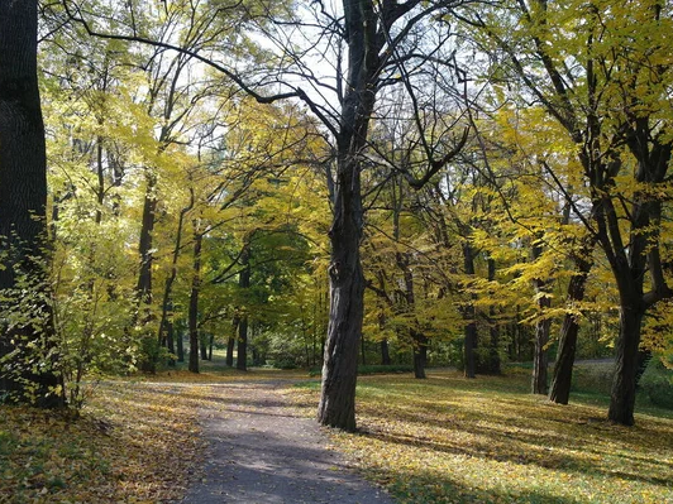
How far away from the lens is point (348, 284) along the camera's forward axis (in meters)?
8.37

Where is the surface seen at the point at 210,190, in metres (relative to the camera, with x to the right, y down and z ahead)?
(-4.01, -1.97, 15.94)

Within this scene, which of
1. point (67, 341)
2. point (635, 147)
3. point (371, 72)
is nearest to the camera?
point (67, 341)

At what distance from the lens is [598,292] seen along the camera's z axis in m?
12.6

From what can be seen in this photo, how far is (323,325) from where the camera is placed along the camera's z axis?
25351mm

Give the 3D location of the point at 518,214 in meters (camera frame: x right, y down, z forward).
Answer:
(3.98, -0.83, 11.22)

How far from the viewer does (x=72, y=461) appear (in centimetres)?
486

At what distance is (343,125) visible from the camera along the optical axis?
7503 millimetres

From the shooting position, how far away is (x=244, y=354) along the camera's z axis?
89.6 ft

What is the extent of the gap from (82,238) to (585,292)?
11744 mm

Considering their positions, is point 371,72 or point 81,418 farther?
point 371,72

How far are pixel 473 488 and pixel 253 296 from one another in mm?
21654

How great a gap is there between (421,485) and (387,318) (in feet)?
40.6

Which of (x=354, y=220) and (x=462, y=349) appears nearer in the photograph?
(x=354, y=220)

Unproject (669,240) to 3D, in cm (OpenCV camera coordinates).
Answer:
(680, -23, 1053)

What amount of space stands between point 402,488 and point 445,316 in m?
12.2

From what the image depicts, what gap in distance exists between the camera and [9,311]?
5458 mm

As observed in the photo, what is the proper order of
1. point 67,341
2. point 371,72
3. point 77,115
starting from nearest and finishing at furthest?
point 67,341, point 371,72, point 77,115

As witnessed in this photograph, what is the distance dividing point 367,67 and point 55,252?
5056 millimetres

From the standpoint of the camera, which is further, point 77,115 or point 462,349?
point 462,349

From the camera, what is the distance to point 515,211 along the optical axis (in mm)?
11253

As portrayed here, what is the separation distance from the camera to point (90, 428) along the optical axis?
238 inches

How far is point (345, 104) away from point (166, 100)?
496 inches
